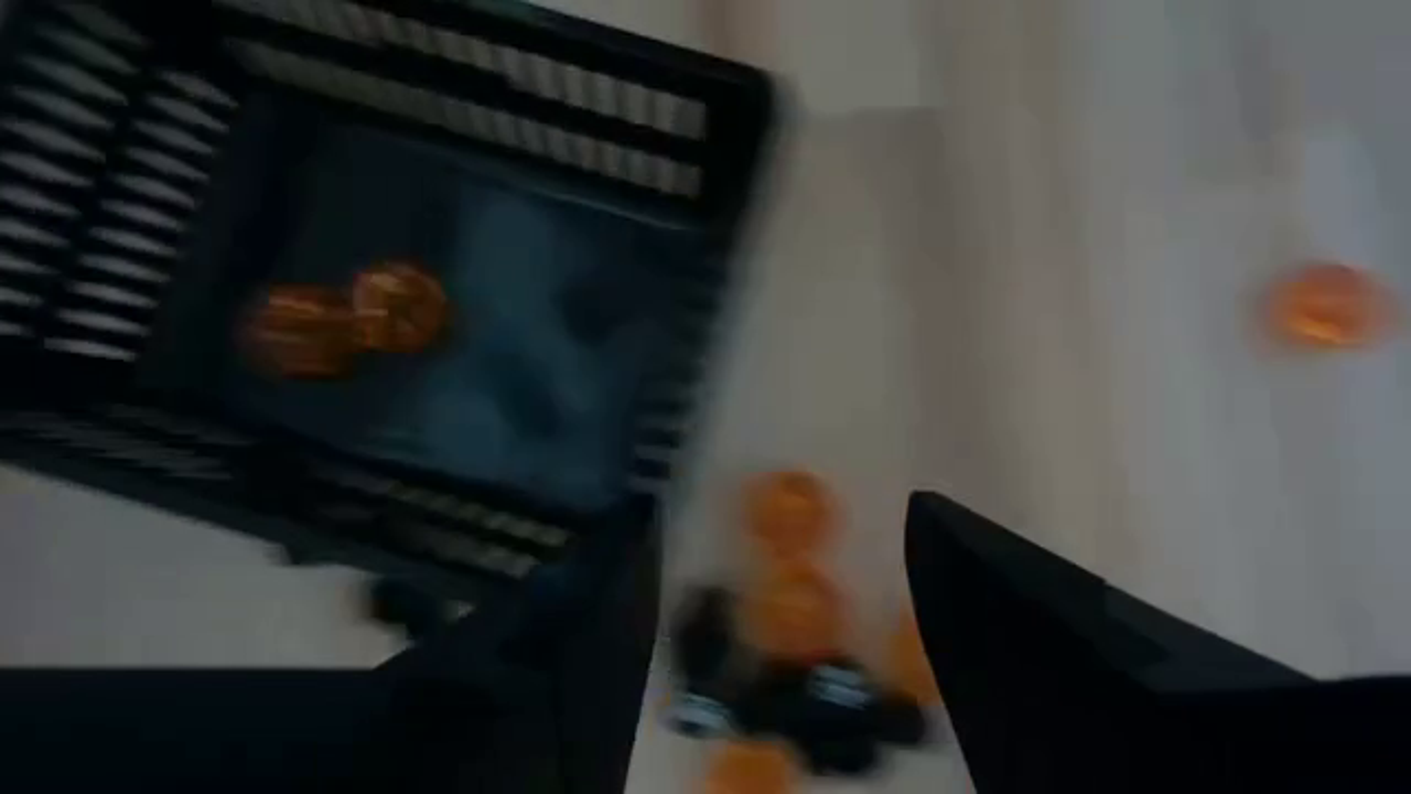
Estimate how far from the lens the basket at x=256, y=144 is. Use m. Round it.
0.19 m
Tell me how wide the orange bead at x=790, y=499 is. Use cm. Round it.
2 cm
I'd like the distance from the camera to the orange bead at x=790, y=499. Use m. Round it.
0.18 m
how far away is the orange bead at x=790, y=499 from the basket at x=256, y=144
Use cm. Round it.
17 cm
